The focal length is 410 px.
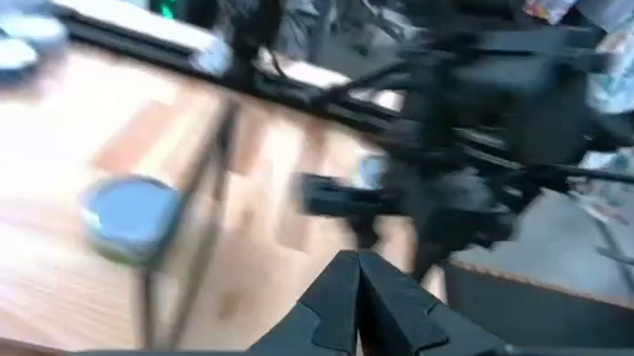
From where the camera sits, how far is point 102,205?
0.382 meters

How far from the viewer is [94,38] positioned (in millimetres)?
707

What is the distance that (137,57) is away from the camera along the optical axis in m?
0.716

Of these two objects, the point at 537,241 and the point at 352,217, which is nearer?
the point at 352,217

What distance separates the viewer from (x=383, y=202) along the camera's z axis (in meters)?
0.320

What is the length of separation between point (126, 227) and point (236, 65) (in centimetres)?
42.2

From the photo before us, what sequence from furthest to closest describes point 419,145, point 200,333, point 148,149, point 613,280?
point 613,280
point 148,149
point 200,333
point 419,145

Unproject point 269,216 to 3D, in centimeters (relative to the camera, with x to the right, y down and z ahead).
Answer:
(-6.1, 5.0, 52.9)

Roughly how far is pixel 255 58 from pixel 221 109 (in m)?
0.112

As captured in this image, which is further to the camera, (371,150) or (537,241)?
(537,241)

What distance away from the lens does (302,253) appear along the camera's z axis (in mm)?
497

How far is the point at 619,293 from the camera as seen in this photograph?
1876 millimetres

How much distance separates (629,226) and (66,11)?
2828 mm

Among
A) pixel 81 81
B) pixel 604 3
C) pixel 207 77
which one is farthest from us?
pixel 604 3

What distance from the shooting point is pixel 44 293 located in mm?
338

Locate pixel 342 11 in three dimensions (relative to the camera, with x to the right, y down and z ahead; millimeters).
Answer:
(185, -1180, 2971)

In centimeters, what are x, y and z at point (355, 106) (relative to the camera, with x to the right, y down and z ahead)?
(7.1, -13.0, 75.6)

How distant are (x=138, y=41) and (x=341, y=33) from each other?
103.75 inches

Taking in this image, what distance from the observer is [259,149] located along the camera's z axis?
2.045ft

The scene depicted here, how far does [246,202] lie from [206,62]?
0.321 metres

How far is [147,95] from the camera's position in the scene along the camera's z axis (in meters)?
0.654

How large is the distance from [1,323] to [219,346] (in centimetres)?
17.5
